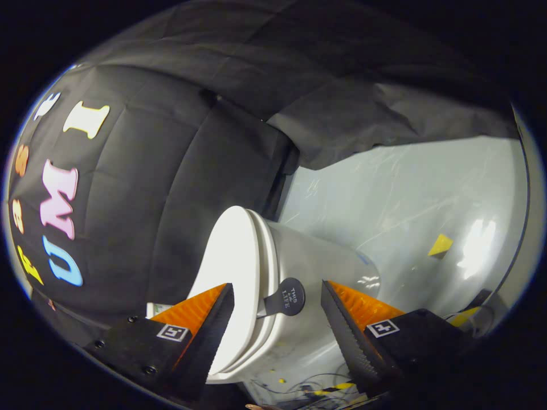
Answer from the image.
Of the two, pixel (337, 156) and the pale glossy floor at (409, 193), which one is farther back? Pixel (337, 156) is the more distant one.
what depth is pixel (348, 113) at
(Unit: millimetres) 537 millimeters or so.
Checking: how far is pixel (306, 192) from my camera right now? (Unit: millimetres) It's roughly 749 millimeters from the lens.
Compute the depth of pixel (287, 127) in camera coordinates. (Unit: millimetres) I'd estimate 749 millimeters.
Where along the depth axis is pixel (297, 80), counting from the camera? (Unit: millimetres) I'd estimate 483 millimeters.
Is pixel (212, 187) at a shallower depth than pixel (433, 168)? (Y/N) N
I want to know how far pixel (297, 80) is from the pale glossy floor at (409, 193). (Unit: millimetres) About 522 millimeters.
